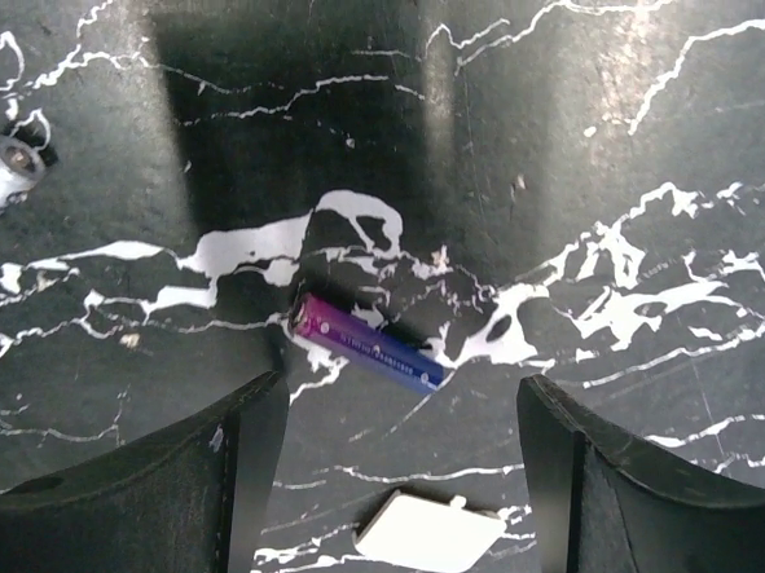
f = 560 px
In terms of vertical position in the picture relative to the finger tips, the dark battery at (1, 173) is further up.
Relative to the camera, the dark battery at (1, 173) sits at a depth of 10 centimeters.
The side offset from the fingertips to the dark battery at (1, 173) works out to 7 centimeters left.
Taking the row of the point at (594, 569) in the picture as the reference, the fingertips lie above it.
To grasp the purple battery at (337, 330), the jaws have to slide left.
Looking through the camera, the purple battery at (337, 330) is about 14 centimeters away.
